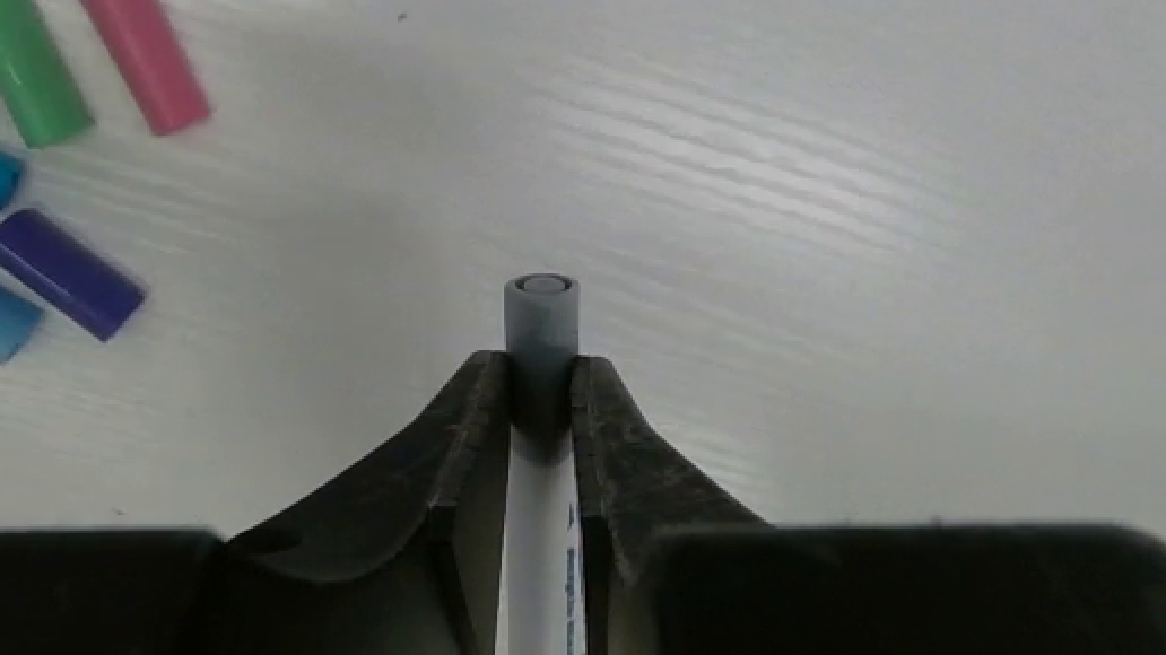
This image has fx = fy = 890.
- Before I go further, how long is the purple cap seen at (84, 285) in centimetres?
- The length of the purple cap seen at (84, 285) is about 2.9 centimeters.
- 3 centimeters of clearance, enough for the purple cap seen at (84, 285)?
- yes
